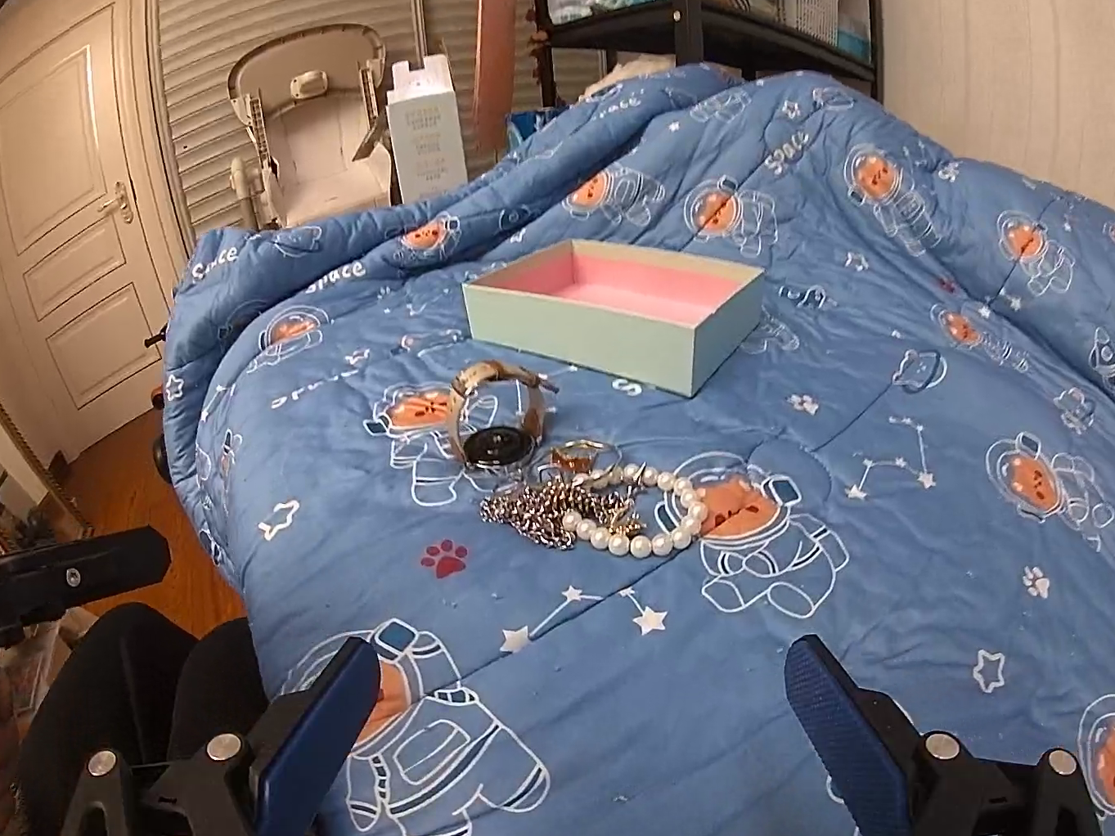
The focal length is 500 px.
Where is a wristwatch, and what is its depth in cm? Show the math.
Location: (505, 444)
Endpoints: (479, 468), (510, 364)
Size in pixels = √((510 - 479)² + (468 - 364)²) = 109 px
True size ≈ 5.9 cm
Depth = focal length × true size / size in pixels = 500 × 5.9 / 109 = 27.1 cm
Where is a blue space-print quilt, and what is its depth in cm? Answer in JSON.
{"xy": [959, 459], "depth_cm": 25.7}
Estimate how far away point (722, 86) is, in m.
0.579
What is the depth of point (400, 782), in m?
0.145
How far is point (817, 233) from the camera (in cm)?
45.5
